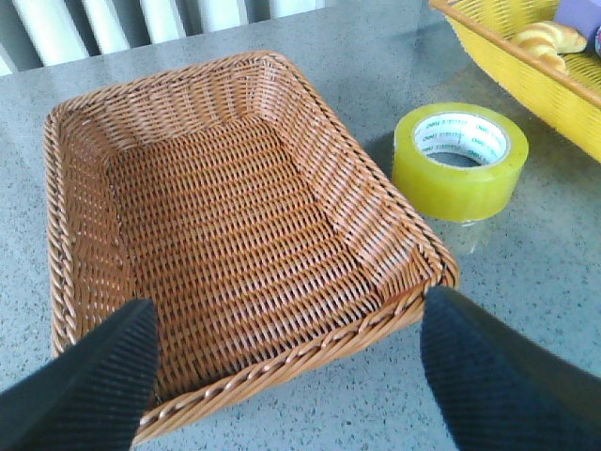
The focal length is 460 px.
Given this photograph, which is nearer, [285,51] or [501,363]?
[501,363]

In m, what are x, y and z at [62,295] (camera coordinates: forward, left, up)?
(0.290, 0.149, -0.057)

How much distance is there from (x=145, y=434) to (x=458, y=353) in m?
0.19

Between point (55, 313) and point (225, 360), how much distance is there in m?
0.11

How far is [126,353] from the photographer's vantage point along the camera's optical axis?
0.09m

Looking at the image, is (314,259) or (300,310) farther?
(314,259)

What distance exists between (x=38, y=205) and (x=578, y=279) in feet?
1.55

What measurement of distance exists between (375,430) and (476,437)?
0.23 metres

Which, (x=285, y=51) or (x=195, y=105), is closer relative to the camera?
(x=195, y=105)

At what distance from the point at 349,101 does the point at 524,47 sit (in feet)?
0.66

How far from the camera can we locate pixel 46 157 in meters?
0.39

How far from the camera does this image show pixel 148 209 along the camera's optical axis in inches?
16.23

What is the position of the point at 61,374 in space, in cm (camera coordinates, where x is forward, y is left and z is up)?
(7.7, 4.0, -2.8)

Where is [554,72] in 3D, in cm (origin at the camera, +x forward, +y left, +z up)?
(41.8, -22.8, 11.8)

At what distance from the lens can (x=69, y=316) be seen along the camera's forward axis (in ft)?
0.92

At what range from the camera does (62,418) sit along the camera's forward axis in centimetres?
6.9

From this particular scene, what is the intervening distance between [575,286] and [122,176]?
15.72 inches

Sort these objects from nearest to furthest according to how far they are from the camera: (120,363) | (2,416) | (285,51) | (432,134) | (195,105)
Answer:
(2,416) → (120,363) → (432,134) → (195,105) → (285,51)

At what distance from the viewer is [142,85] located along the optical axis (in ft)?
1.50

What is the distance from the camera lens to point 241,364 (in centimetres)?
30.8

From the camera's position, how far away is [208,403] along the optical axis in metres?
0.24

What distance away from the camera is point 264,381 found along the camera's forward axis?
0.803 ft

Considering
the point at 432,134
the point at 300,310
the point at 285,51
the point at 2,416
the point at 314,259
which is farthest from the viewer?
the point at 285,51
